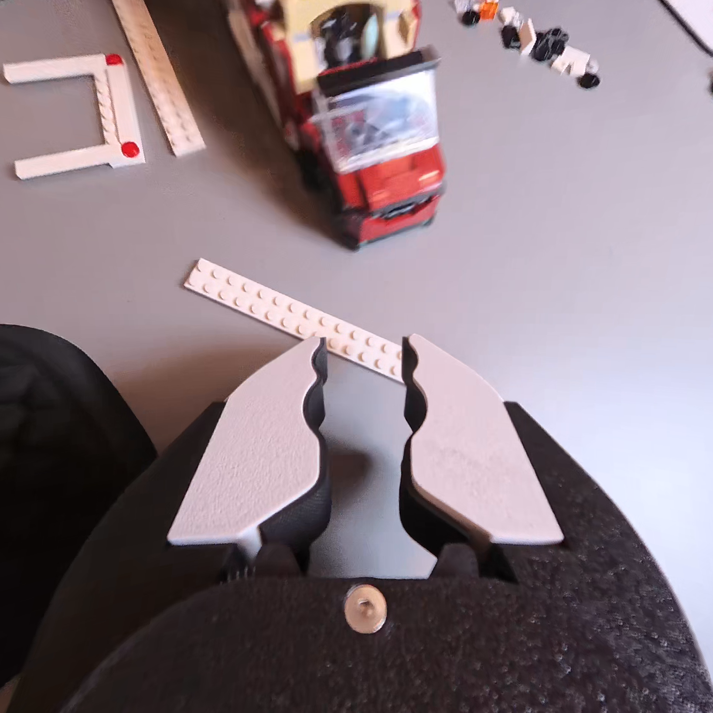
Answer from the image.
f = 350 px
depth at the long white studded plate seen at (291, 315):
17.0 centimeters
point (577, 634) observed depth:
4.5 centimeters
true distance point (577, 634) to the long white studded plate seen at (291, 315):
15.0 centimeters
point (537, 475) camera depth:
7.2 centimeters
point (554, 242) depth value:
18.9 centimeters
